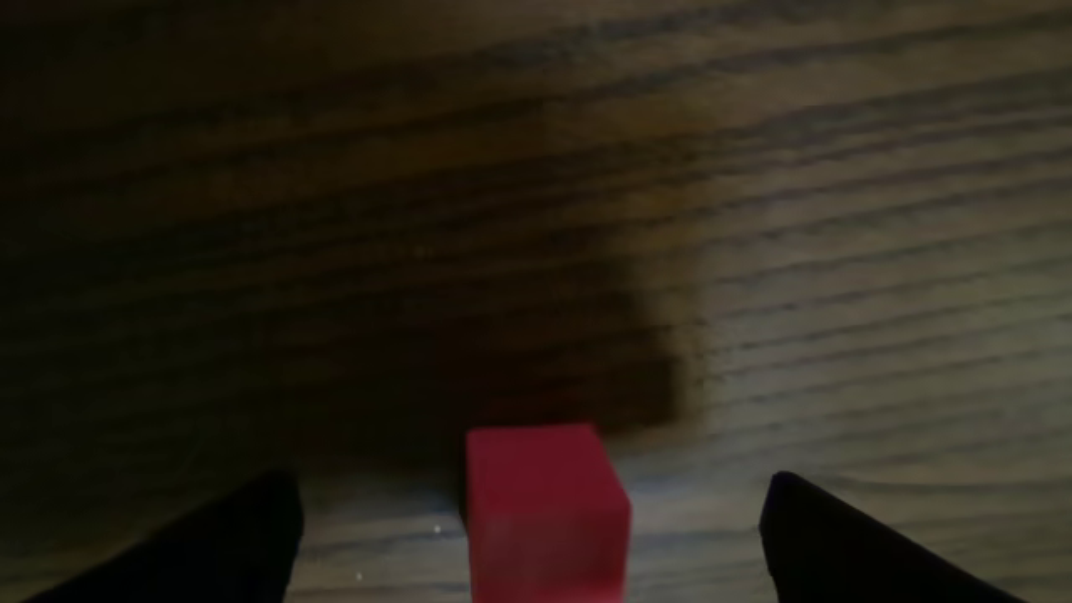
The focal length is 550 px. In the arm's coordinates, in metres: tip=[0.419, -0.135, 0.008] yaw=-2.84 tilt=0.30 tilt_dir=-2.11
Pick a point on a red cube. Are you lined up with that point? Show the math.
Red cube: at (548, 501)
Where the gripper would land: (525, 503)
Error right in the image ~ 0.003 m
Error up in the image ~ 0.006 m
Image right, in the arm's axes = (cos(yaw), sin(yaw)) = (cos(-2.84), sin(-2.84)) = (-0.955, -0.297)
Image up, in the arm's axes = (-sin(yaw), cos(yaw)) = (0.297, -0.955)
Move = error right * image right + error up * image up = 0.003 * (-0.955, -0.297) + 0.006 * (0.297, -0.955) = (-0.001, -0.007) m
New position = tip + move = (0.419, -0.135) + (-0.001, -0.007) = (0.418, -0.142) m
Distance to move = sqrt((-0.001)**2 + (-0.007)**2) = 0.007 m
Lined up (within 0.02 m)? 0.007 < 0.02, so yes
